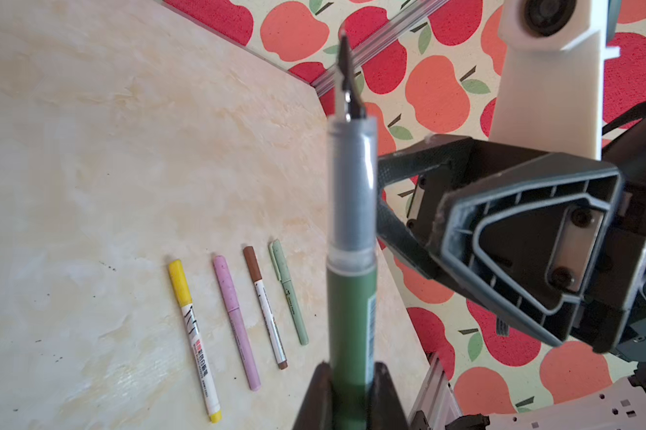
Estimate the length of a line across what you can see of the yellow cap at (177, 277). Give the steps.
Real size ≈ 4.1 cm
Opposite edges: (173, 262), (186, 305)
Size in pixels = √((186 - 173)² + (305 - 262)²) = 45 px
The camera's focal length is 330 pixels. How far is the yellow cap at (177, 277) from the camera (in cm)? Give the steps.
Depth = focal length · real size / size in pixels = 330 · 4.1 / 45 = 30.1 cm
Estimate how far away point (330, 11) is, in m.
0.728
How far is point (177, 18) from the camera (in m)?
0.508
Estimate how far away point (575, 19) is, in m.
0.132
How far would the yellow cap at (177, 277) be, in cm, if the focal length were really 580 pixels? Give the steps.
Depth = focal length · real size / size in pixels = 580 · 4.1 / 45 = 52.8 cm
